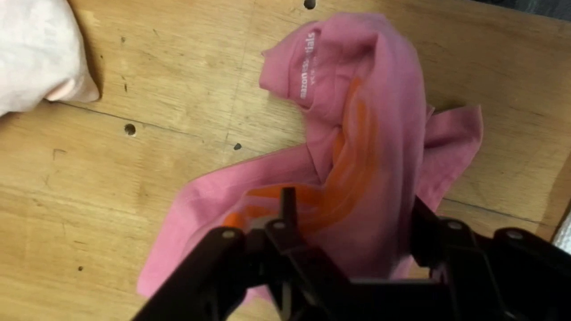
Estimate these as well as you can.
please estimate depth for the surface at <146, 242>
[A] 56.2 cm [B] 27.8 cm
B
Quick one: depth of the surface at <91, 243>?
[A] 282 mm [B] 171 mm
A
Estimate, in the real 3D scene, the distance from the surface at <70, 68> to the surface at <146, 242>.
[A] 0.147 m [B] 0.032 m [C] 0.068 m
A
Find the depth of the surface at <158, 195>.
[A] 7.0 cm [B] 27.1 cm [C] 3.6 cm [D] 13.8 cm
B
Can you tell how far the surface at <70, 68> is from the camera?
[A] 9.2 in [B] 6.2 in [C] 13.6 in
A
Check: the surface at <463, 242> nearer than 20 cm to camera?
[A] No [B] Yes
B
